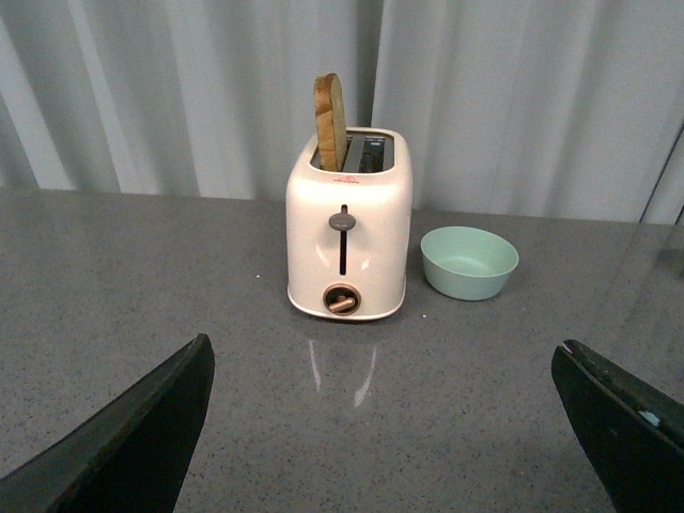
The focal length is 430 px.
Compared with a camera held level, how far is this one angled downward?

31°

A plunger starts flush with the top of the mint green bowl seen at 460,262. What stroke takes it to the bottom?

4.2 cm

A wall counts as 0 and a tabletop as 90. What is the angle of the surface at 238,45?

5°

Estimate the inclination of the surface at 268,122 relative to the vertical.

3°

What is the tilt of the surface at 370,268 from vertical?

1°

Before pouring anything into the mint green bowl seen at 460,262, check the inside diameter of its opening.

12.0 cm

